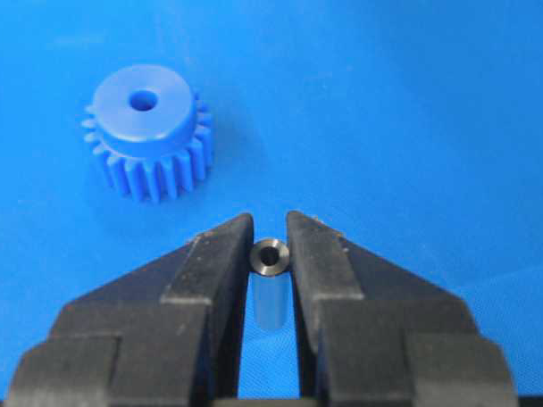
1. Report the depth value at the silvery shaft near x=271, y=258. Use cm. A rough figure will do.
16 cm
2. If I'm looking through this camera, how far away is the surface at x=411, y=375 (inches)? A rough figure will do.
3 in
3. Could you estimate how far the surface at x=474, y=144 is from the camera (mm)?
332 mm
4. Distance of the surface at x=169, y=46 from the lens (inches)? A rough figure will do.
14 in
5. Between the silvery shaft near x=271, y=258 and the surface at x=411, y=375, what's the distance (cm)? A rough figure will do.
9 cm
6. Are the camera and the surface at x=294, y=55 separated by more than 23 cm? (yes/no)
yes
